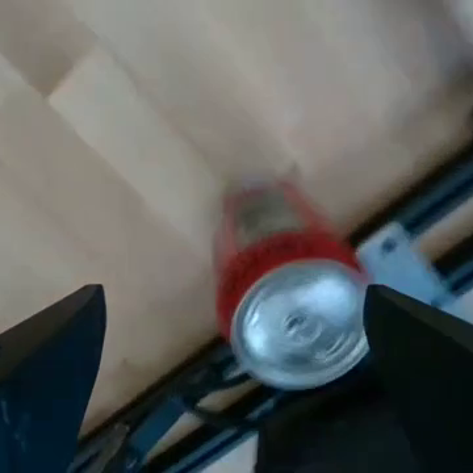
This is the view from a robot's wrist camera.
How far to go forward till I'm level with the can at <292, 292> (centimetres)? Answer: 4.4
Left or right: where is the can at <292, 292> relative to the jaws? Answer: right
